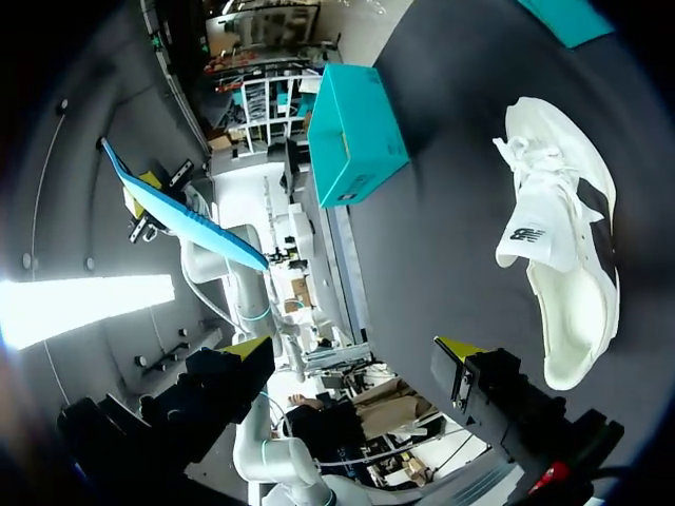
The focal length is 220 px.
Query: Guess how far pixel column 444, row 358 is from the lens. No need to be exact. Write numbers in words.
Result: Nine centimetres
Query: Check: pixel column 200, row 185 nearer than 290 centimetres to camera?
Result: No
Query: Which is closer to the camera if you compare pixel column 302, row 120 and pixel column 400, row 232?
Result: Pixel column 400, row 232
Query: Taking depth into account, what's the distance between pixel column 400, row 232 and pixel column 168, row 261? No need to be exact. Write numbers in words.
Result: Four hundred forty-seven centimetres
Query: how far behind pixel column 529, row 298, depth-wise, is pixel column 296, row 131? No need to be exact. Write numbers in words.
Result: Three hundred eighty-nine centimetres
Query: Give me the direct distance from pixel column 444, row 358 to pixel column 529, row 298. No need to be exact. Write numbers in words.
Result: Twenty-five centimetres
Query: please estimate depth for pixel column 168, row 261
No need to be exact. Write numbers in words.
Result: Three hundred thirteen centimetres
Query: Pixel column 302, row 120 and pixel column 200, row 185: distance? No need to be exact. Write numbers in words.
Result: Two hundred seventy-eight centimetres
